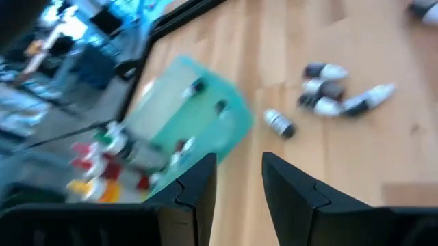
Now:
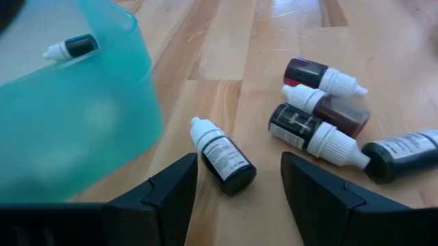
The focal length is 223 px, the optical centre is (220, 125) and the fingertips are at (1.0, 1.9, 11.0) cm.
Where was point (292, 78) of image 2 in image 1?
[309, 75]
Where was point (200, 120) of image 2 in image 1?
[268, 111]
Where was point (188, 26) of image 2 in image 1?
[247, 52]
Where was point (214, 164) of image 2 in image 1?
[276, 130]
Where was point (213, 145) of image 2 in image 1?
[275, 122]
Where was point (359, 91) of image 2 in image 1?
[340, 76]
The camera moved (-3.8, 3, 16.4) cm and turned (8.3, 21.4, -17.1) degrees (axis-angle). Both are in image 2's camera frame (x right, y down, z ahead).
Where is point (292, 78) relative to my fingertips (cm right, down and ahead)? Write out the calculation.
In image 1: (309, 75)
Lens distortion: small
Corrected for the turn = (309, 75) rotated by (-8.3, -21.4, 17.1) degrees = (227, 124)
Disparity in x = 227 - 292 = -65 px
Pixels from centre = 227 - 220 = 7 px
Depth = (focal length * move right - pixels from centre * move ahead) / disparity = (223 * (-3.8) - 7 * 16.4) / (-65) = (-847.4 - 114.8) / (-65) = -962.2 / (-65) = 14.8 cm
Right of the camera = (x - centre x) * depth / focal length = (292 - 220) * 14.8 / 223 = 4.8 cm
Down from the camera = (y - centre y) * depth / focal length = (78 - 125) * 14.8 / 223 = -3.1 cm
Offset = (right, down, depth) - fingertips = (4.8, -3.1, 14.8) - (1.0, 1.9, 11.0) = (3.8, -5.0, 3.8) cm
Between the fingers? no
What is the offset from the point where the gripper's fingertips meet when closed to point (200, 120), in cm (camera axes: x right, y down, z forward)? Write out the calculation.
In image 1: (268, 111)
Lens distortion: small, but the point shifts too little to triangulate reliably
Depth by eye ≈ 12.5 cm
Right of the camera = (x - centre x) * depth / focal length = (200 - 220) * 12.5 / 223 = -1.1 cm
Down from the camera = (y - centre y) * depth / focal length = (120 - 125) * 12.5 / 223 = -0.3 cm
Offset = (right, down, depth) - fingertips = (-1.1, -0.3, 12.5) - (1.0, 1.9, 11.0) = (-2.1, -2.2, 1.5) cm
Between the fingers? no
